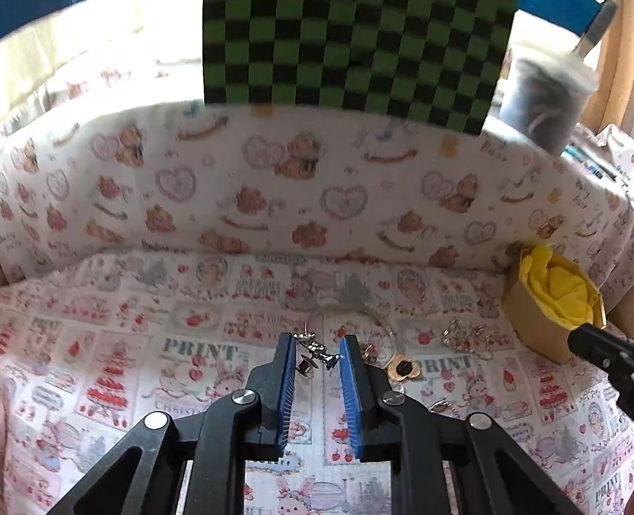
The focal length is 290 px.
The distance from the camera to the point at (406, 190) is 209 millimetres.
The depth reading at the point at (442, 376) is 182 millimetres.
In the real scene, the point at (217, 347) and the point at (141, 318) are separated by 68 millimetres, point to point.
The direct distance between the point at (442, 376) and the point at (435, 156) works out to 159 millimetres.
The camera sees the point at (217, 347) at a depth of 179 millimetres.
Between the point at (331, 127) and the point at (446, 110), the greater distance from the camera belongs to the point at (331, 127).
